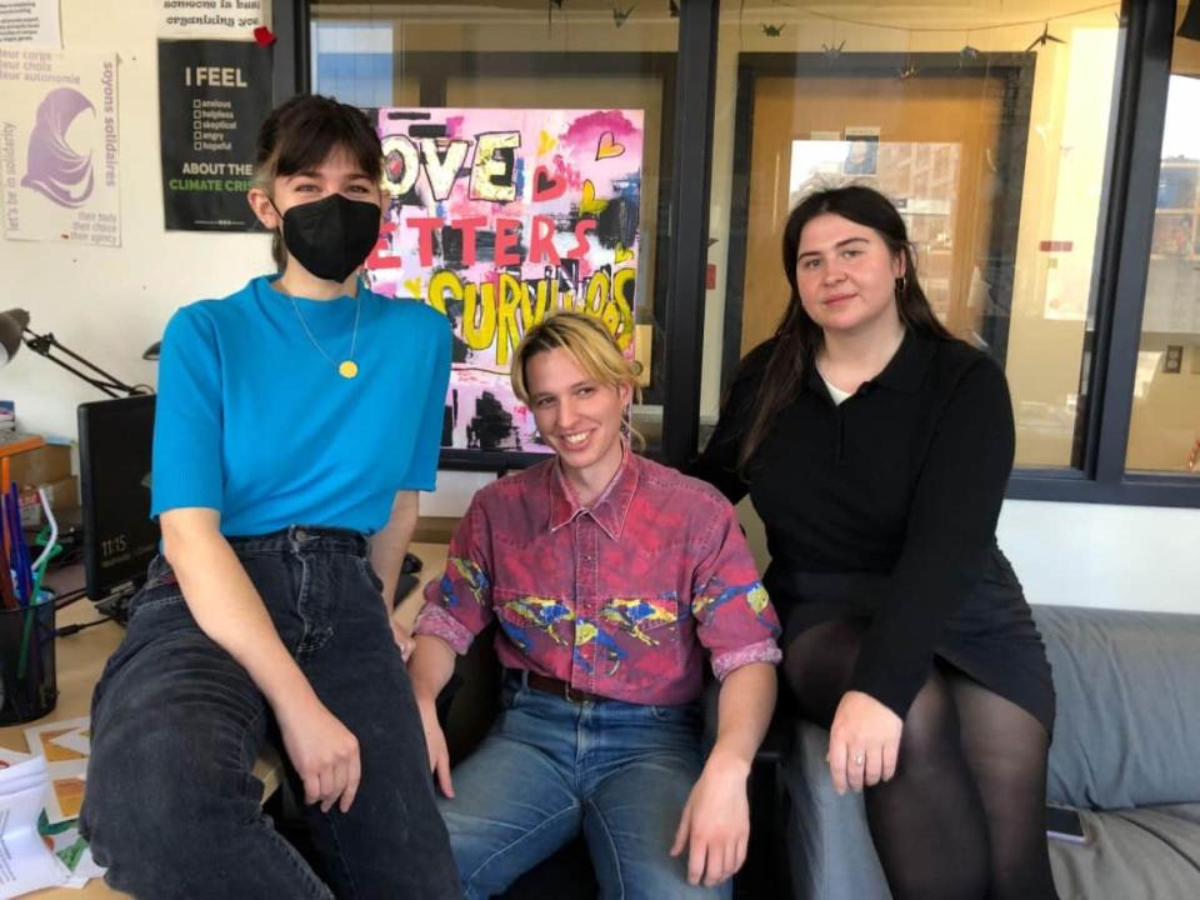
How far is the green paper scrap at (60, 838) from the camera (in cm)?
104.7
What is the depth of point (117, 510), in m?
1.563
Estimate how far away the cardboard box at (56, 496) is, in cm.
221.7
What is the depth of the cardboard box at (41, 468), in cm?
221.7
